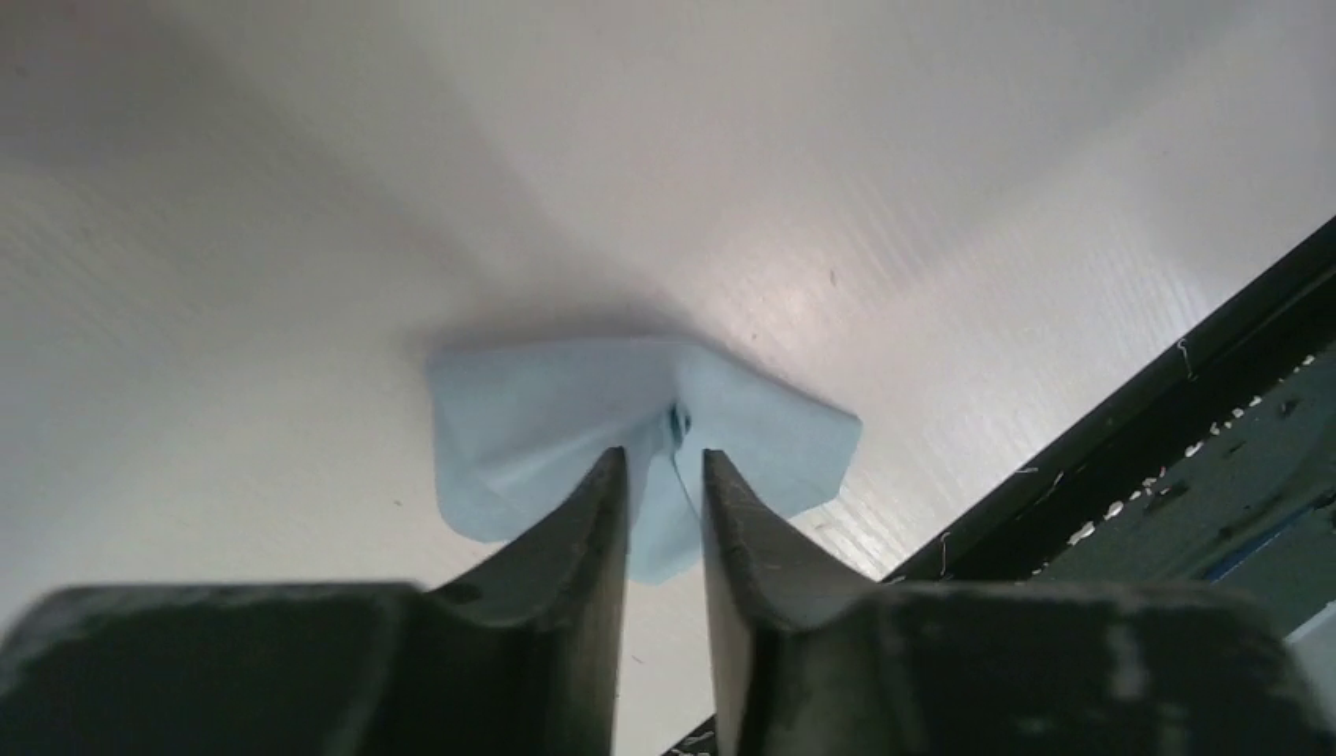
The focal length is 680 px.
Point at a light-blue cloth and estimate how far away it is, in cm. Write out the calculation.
Pixel: (544, 402)
Edge pixels: (437, 464), (851, 455)
Size in pixels = √((851 - 437)² + (464 - 455)²) = 414 px
True size ≈ 12.4 cm
Distance = focal length · true size / size in pixels = 680 · 12.4 / 414 = 20.4 cm
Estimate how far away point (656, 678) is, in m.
0.232
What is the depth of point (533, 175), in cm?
16.6
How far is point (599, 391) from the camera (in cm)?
18.8
